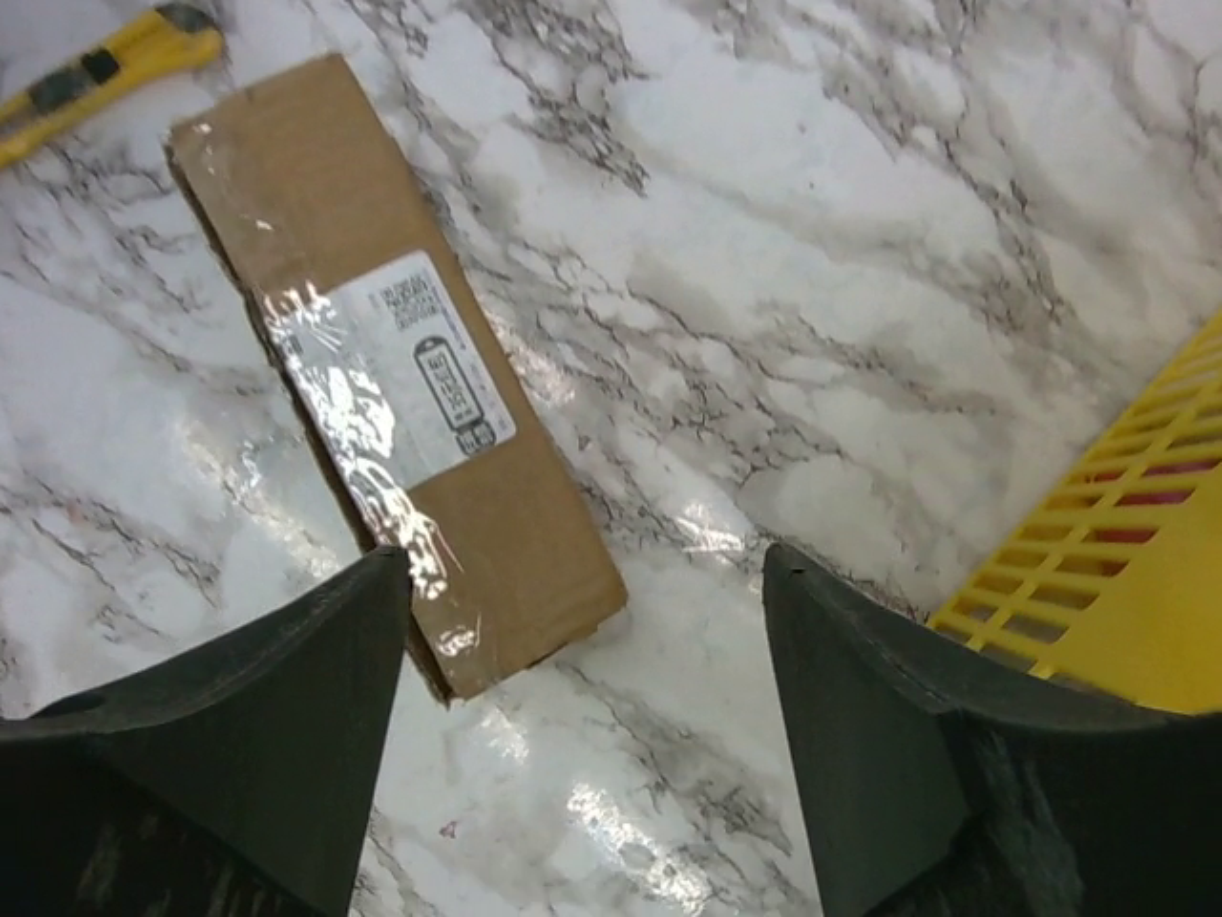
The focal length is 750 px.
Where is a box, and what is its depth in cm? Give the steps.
Location: (443, 463)
Opposite edges: (255, 86), (538, 660)
Size in the image = √((538 - 255)² + (660 - 86)²) = 640 px
True size ≈ 23.2 cm
Depth = focal length · true size / size in the image = 750 · 23.2 / 640 = 27.2 cm
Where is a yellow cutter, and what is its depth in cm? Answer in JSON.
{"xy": [176, 37], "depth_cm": 33.4}
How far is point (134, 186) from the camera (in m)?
0.34
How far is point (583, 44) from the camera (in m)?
0.35
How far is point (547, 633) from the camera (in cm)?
26.5
